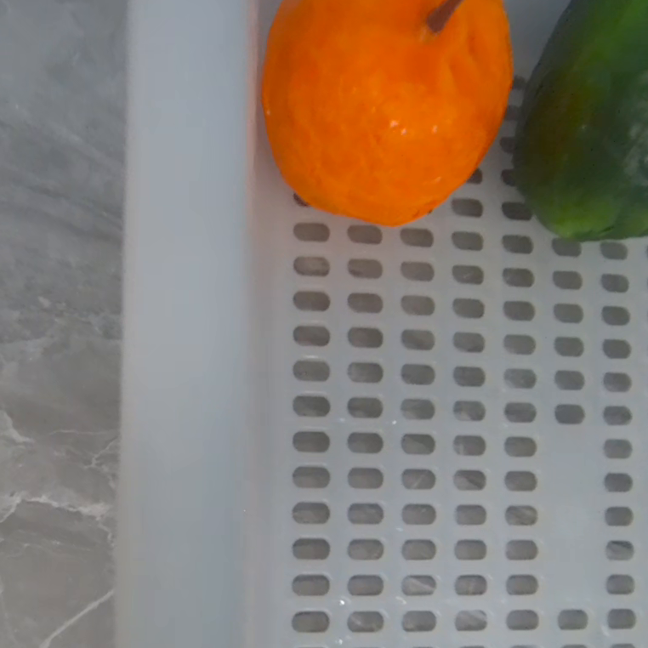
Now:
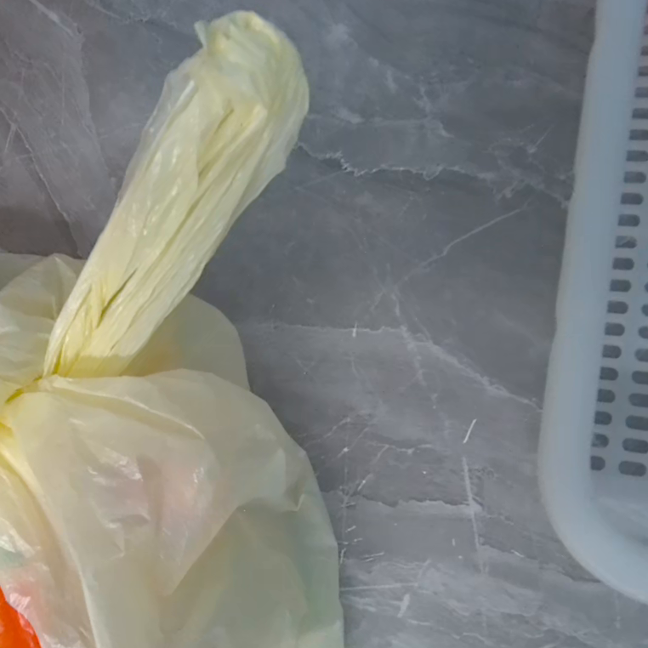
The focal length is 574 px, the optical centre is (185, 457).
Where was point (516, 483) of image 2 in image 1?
out of view
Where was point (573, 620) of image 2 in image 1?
out of view
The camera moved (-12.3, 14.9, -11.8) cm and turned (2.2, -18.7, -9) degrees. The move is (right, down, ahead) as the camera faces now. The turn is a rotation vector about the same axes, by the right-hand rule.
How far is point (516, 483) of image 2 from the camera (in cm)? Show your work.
Match in image 1: out of view, so can't triangulate
Depth ~ 26.7 cm
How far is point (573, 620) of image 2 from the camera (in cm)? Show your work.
Match in image 1: out of view, so can't triangulate
Depth ~ 25.7 cm
